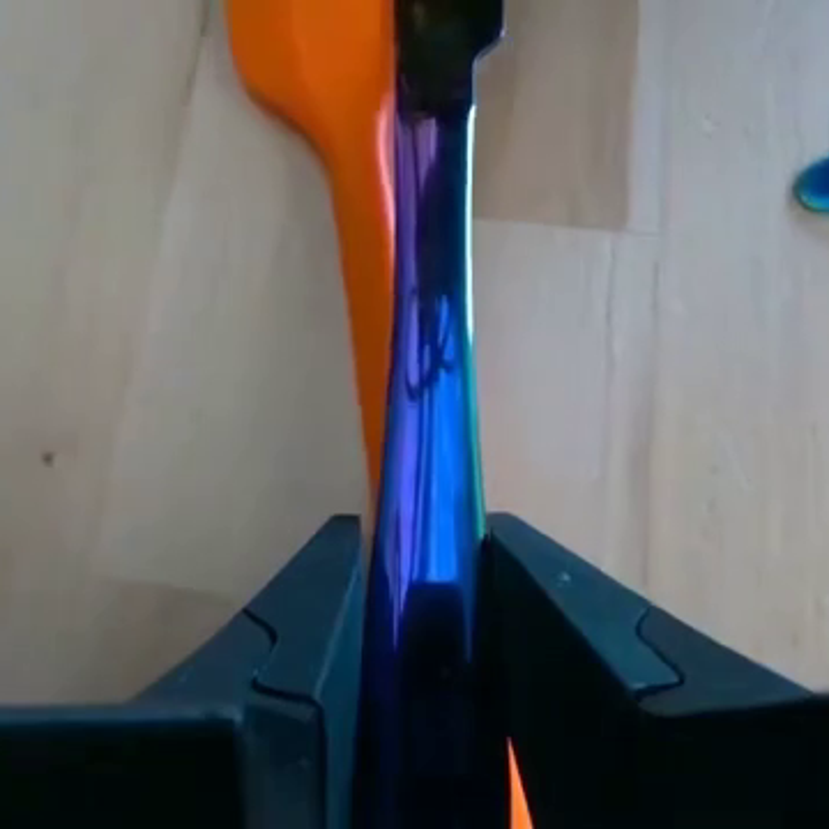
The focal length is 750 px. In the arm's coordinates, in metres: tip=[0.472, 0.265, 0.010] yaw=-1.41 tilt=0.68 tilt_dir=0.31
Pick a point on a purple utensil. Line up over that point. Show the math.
Purple utensil: pixel (427, 394)
Where the gripper would land: (429, 540)
Gap right in the image ≈ 0.001 m
Gap up in the image ≈ 0.016 m
Image right, in the arm's axes = (cos(yaw), sin(yaw)) = (cos(-1.41), sin(-1.41)) = (0.160, -0.987)
Image up, in the arm's axes = (-sin(yaw), cos(yaw)) = (0.987, 0.160)
Move = gap right × image right + gap up × image up = 0.001 × (0.160, -0.987) + 0.016 × (0.987, 0.160) = (0.016, 0.002) m
New position = tip + move = (0.472, 0.265) + (0.016, 0.002) = (0.488, 0.267) m
Length of the move = √(0.016² + 0.002²) = 0.016 m
Lined up before the move (within 0.02 m)? 0.016 < 0.02, so yes
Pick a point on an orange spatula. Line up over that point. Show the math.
Orange spatula: pixel (332, 116)
Where the gripper would land: (429, 540)
Gap right in the image ≈ -0.013 m
Gap up in the image ≈ 0.066 m
Image right, in the arm's axes = (cos(yaw), sin(yaw)) = (cos(-1.41), sin(-1.41)) = (0.160, -0.987)
Image up, in the arm's axes = (-sin(yaw), cos(yaw)) = (0.987, 0.160)
Move = gap right × image right + gap up × image up = -0.013 × (0.160, -0.987) + 0.066 × (0.987, 0.160) = (0.063, 0.023) m
New position = tip + move = (0.472, 0.265) + (0.063, 0.023) = (0.535, 0.288) m
Length of the move = √(0.063² + 0.023²) = 0.067 m
Lined up before the move (within 0.02 m)? 0.067 ≥ 0.02, so no
